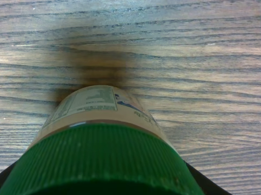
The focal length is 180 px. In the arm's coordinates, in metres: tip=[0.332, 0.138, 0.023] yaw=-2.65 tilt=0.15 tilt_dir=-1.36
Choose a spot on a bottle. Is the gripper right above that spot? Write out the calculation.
Bottle: pixel (99, 155)
Spot straight below the gripper: (104, 134)
Offset right in the image ≈ -0.004 m
Offset up in the image ≈ 0.029 m (measured in the arm's xy plane; from this camera angle, the point appears below the landing spot)
Image right, in the arm's axes = (cos(yaw), sin(yaw)) = (cos(-2.65), sin(-2.65)) = (-0.882, -0.472)
Image up, in the arm's axes = (-sin(yaw), cos(yaw)) = (0.472, -0.882)
Move = offset right × image right + offset up × image up = -0.004 × (-0.882, -0.472) + 0.029 × (0.472, -0.882) = (0.017, -0.024) m
Goal = tip + move = (0.332, 0.138) + (0.017, -0.024) = (0.349, 0.114) m
Distance to move = √(0.017² + (-0.024)²) = 0.029 m
Lined up (within 0.02 m)? 0.029 ≥ 0.02, so no
